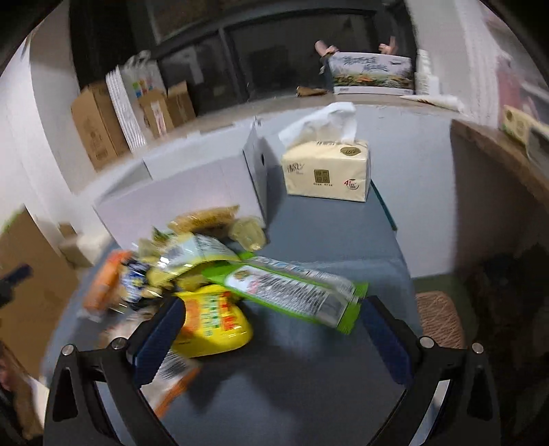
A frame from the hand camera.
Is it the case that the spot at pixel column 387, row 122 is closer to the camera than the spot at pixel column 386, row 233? No.
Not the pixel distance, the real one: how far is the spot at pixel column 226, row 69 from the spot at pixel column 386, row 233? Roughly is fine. 99 cm.
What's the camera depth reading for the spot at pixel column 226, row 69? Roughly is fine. 74 cm.
